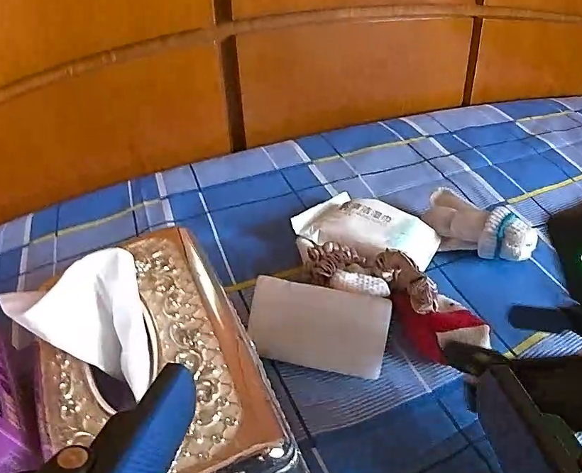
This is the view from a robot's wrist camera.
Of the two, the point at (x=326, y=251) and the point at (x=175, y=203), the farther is the point at (x=175, y=203).
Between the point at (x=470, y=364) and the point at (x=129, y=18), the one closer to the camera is the point at (x=470, y=364).
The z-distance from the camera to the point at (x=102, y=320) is 20 cm.
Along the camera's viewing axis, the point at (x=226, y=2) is 44 cm out.
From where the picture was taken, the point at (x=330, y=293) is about 30 cm away.
